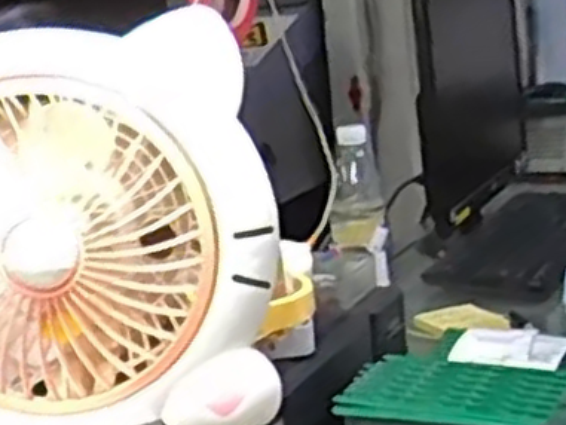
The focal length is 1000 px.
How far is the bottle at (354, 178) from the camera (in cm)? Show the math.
Edge pixels: (363, 123), (355, 247)
Actual span ≈ 14.2 cm
Span in pixels = √((363 − 355)² + (247 − 123)²) = 124 px
Distance from the camera = focal length × actual span / span in pixels = 1000 × 14.2 / 124 = 114.5 cm
